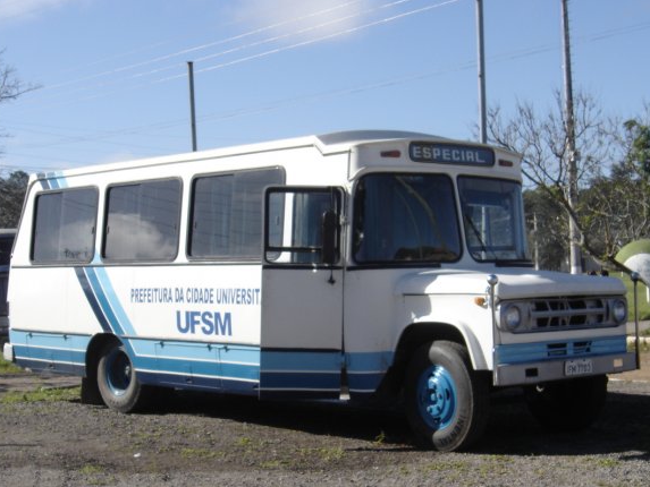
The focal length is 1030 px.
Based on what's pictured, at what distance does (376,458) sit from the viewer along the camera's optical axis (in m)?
9.31

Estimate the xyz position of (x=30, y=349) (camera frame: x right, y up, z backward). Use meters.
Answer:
(-3.93, -1.41, -13.69)

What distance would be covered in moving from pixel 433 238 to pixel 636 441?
2.71 meters

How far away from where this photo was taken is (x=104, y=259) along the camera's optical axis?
1270 centimetres

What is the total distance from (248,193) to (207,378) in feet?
6.78

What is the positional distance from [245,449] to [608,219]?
15.9 meters

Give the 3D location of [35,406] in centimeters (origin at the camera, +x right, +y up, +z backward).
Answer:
(-376, -212, -1336)

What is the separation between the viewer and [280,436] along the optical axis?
421 inches

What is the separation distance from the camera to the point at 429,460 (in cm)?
906

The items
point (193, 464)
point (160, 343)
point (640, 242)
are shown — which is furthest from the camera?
point (640, 242)

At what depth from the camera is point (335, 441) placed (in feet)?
33.9

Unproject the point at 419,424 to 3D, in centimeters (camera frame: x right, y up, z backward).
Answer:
(87, -167, -953)

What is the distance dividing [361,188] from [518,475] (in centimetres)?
316

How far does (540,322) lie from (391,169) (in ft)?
6.93

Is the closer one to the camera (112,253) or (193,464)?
(193,464)

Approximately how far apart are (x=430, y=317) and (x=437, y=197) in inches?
56.5

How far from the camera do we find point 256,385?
10.4 m

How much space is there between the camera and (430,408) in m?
9.47

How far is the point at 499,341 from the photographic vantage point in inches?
347

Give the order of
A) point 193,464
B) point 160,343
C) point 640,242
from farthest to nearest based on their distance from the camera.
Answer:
point 640,242, point 160,343, point 193,464

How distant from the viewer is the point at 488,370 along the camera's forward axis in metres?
8.97

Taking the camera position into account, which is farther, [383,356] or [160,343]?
[160,343]

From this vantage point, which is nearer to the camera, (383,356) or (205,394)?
(383,356)
